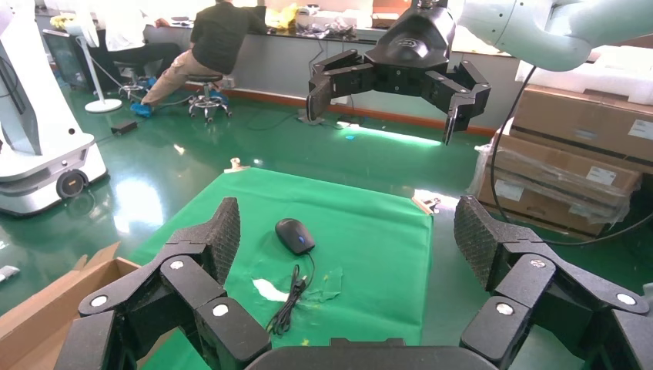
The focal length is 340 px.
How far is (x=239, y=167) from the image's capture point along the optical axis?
3.262ft

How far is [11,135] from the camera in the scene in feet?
6.38

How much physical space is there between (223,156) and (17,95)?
1.26 m

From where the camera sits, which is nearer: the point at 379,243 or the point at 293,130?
the point at 379,243

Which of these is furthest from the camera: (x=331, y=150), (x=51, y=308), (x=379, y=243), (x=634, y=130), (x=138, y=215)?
(x=331, y=150)

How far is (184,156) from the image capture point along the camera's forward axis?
8.872 ft

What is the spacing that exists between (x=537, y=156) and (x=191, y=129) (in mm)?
2811

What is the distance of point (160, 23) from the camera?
3.64 metres

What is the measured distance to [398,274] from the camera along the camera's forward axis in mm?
672

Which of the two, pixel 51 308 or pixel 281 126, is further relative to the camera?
pixel 281 126

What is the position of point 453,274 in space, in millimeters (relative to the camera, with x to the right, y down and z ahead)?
(643, 438, 1708)

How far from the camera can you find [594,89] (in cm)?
165.1

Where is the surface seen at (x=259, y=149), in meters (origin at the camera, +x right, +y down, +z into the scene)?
(-0.566, -0.335, 2.815)

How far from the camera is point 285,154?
2742 mm

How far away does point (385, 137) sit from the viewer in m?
3.00

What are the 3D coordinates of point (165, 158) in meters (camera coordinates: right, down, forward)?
(-1.296, -0.246, 2.680)

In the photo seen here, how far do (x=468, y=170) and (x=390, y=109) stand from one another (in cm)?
105.4

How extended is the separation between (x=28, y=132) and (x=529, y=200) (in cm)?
292.4

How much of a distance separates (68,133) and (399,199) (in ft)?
7.24

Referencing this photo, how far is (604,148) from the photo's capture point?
5.307ft

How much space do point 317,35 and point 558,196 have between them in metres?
2.51

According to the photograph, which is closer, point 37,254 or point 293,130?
point 37,254

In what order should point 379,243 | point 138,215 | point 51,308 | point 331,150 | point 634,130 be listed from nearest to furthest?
point 51,308 → point 379,243 → point 634,130 → point 138,215 → point 331,150
